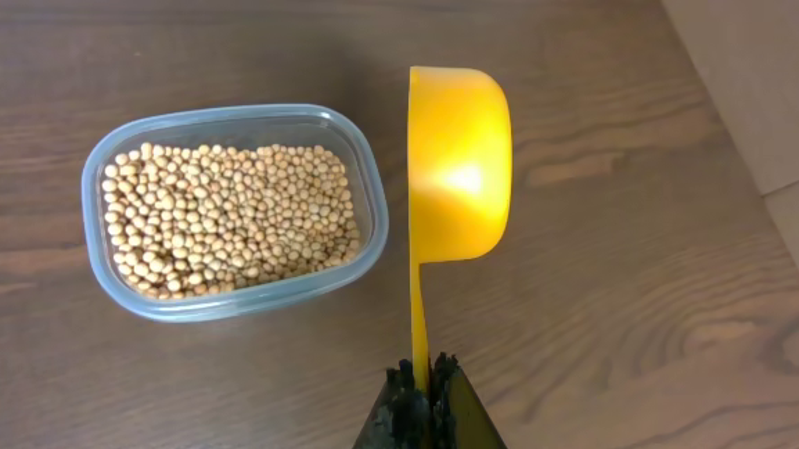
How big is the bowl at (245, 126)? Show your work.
True size ≈ 15.8 cm
Edge pixels: (84, 231), (380, 189)
Size in pixels = sqrt((380 - 84)^2 + (231 - 189)^2) = 299 px
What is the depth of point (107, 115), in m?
0.32
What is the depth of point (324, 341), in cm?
31.4
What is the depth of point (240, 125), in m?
0.27
